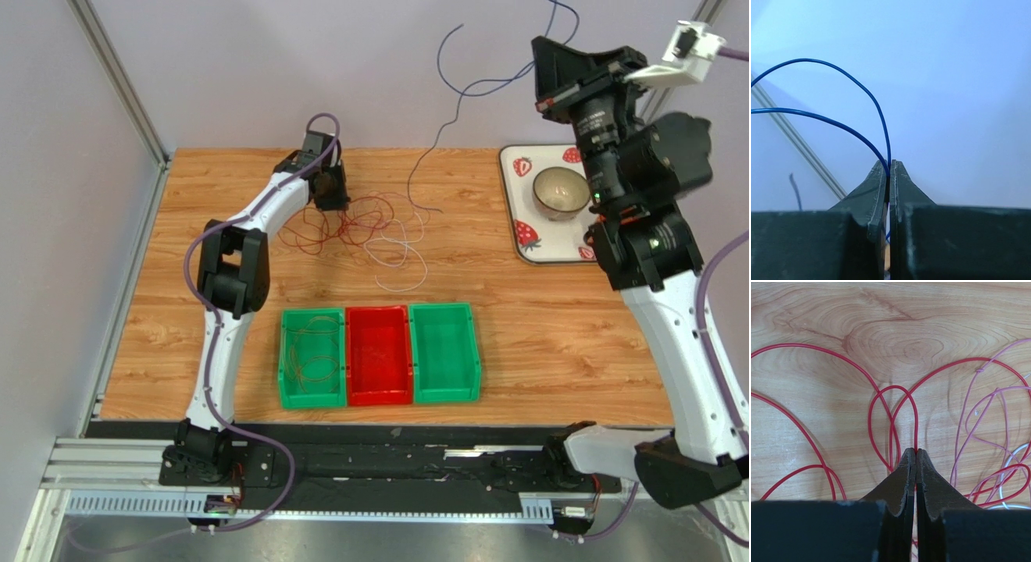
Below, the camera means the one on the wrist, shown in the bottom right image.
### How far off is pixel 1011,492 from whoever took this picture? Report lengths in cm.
approx. 20.7 cm

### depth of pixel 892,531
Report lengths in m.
approx. 0.046 m

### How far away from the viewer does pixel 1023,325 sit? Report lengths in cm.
approx. 17.1 cm

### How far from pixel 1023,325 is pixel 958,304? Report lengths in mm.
approx. 53 mm

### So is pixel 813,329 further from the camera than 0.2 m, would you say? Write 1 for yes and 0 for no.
0

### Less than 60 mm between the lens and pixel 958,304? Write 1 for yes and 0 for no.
0

